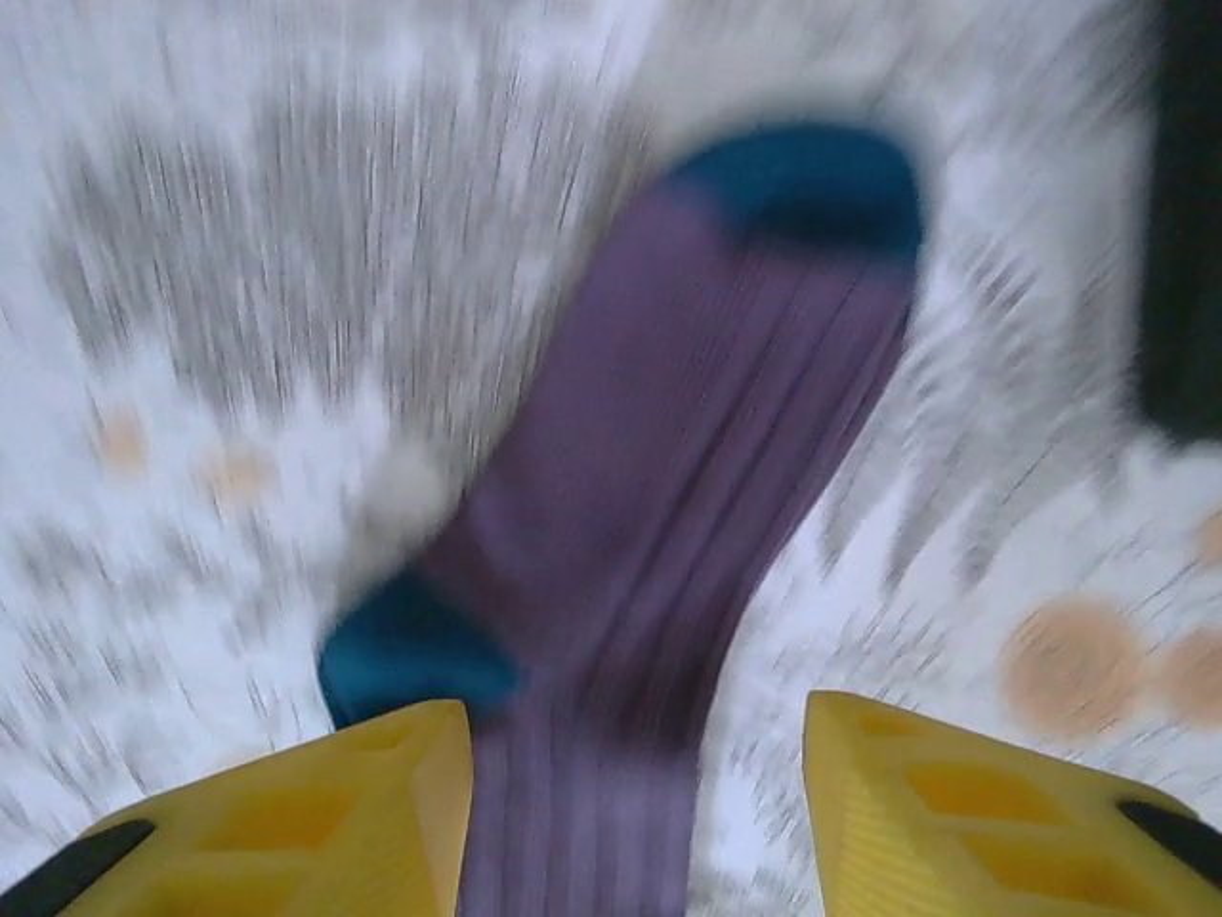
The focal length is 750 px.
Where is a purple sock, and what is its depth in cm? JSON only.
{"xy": [718, 362], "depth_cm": 18.2}
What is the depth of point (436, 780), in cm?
8.1
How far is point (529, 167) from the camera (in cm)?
18.4
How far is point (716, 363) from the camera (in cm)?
18.3
